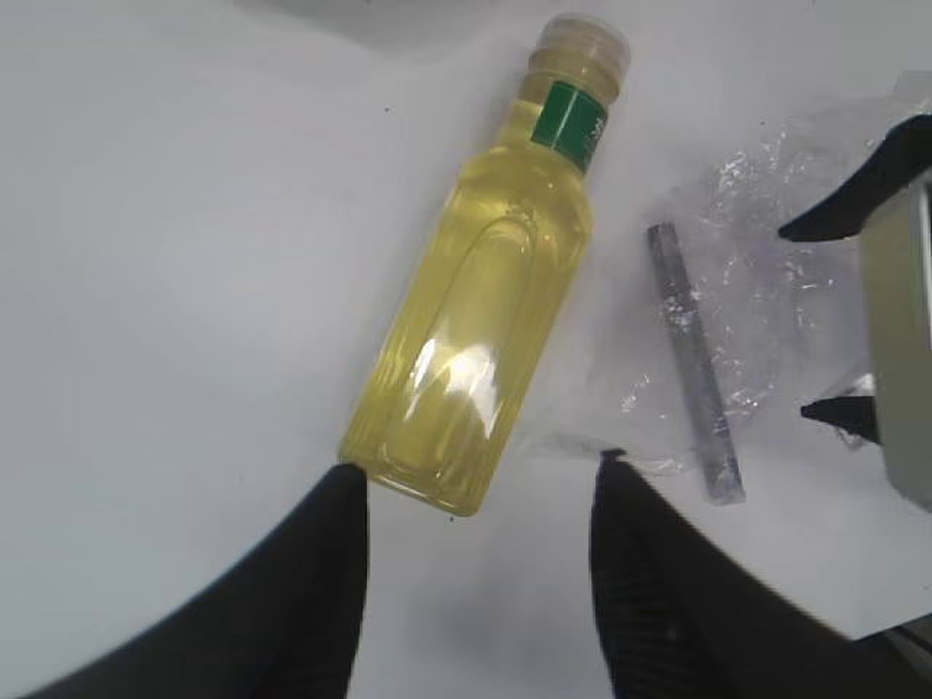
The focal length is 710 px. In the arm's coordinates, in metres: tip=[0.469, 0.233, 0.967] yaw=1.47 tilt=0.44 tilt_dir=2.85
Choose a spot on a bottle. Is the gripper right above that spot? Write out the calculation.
Bottle: at (444, 392)
Spot straight below the gripper: (438, 437)
Offset right in the image ~ 0.002 m
Offset up in the image ~ 0.016 m
Image right, in the arm's axes = (cos(yaw), sin(yaw)) = (cos(1.47), sin(1.47)) = (0.101, 0.995)
Image up, in the arm's axes = (-sin(yaw), cos(yaw)) = (-0.995, 0.101)
Move = offset right * image right + offset up * image up = 0.002 * (0.101, 0.995) + 0.016 * (-0.995, 0.101) = (-0.016, 0.004) m
New position = tip + move = (0.469, 0.233) + (-0.016, 0.004) = (0.453, 0.237) m
Distance to move = sqrt((-0.016)**2 + 0.004**2) = 0.016 m
Lined up (within 0.02 m)? 0.016 < 0.02, so yes
